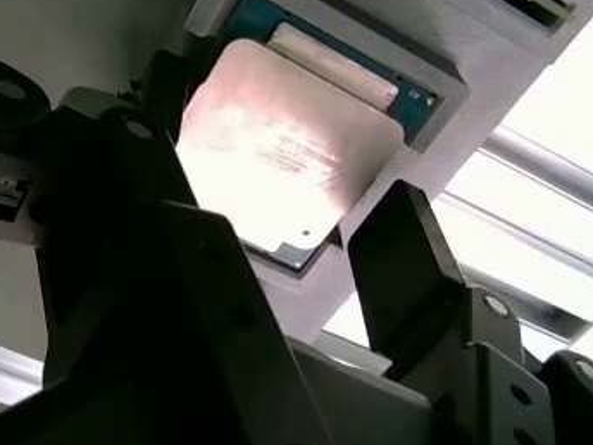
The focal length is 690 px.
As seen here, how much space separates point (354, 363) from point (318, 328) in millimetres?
26

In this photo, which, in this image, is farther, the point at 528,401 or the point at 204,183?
the point at 204,183

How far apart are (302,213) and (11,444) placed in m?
0.101

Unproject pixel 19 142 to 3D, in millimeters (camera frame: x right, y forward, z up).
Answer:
(-42, 100, 12)

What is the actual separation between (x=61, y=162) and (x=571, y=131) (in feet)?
0.405

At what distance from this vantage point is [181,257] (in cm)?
8.4

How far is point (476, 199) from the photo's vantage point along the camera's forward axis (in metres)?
0.182

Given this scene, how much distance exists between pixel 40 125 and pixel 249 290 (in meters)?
0.045

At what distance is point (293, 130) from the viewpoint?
14.2 cm

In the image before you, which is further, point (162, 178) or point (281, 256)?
point (281, 256)

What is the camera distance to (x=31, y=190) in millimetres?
105

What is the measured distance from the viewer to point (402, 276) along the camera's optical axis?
5.28 inches

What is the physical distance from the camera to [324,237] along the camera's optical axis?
0.159m

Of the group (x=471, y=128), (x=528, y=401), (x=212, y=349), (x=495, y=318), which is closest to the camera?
(x=212, y=349)

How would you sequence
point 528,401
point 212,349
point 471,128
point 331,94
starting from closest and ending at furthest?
point 212,349 → point 528,401 → point 331,94 → point 471,128

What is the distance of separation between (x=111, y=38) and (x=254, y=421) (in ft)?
0.338

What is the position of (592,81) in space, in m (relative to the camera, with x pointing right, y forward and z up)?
(0.068, 0.163, 0.033)

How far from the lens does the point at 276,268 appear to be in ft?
0.547

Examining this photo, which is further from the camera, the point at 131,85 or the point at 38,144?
the point at 131,85

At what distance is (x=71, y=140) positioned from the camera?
108 mm

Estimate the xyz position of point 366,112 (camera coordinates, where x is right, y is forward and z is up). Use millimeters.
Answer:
(14, 141, 22)

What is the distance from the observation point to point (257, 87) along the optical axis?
13.6 centimetres

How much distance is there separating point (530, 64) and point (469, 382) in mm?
85
